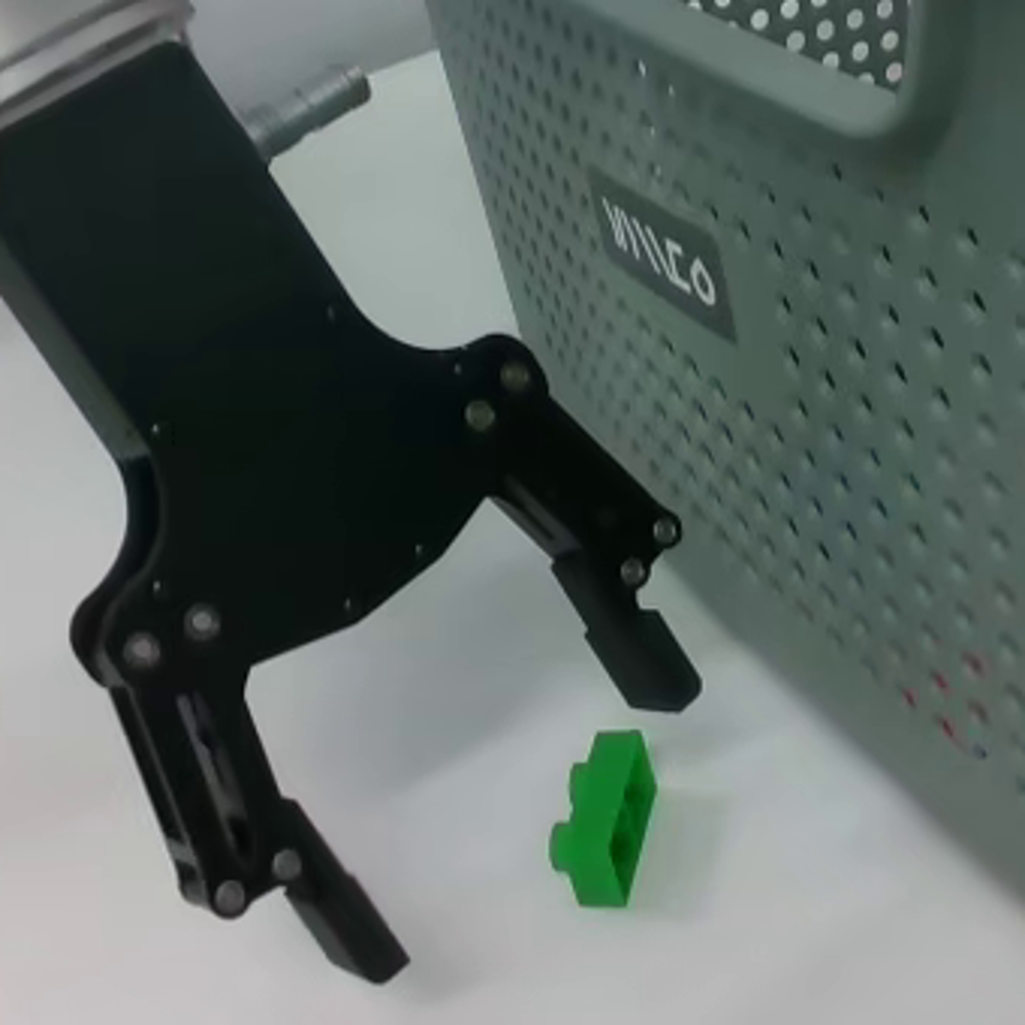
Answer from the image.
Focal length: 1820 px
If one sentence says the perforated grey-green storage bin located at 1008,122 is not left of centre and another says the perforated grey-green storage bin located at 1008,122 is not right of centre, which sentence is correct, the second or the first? the first
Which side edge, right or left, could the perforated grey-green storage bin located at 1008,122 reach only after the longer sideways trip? left
